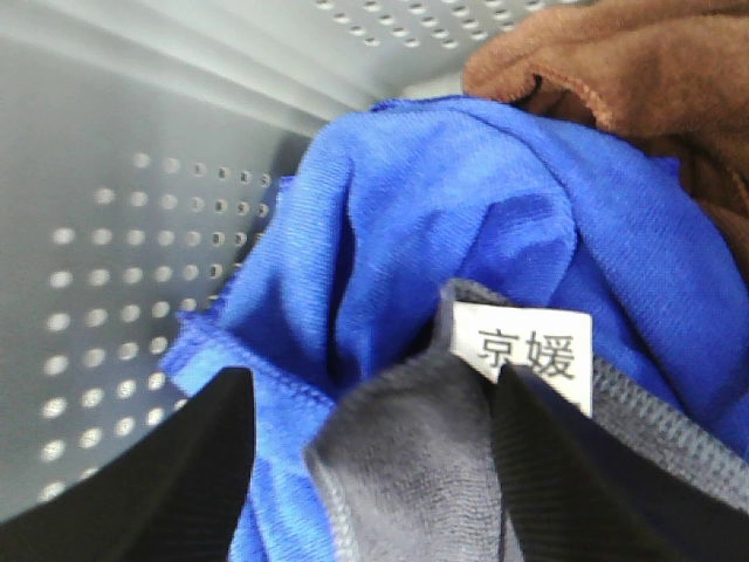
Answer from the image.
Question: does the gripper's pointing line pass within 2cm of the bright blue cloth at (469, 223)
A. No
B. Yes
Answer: A.

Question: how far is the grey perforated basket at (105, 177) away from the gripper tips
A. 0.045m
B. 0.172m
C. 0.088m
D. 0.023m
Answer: C.

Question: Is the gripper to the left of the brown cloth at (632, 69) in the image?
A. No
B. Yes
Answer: B.

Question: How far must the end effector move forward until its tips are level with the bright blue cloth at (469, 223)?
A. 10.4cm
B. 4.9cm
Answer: B.

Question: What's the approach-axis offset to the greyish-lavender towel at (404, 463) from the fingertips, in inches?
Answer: 0.4in

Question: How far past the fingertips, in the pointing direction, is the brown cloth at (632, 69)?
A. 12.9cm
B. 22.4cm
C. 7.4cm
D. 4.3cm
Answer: C.

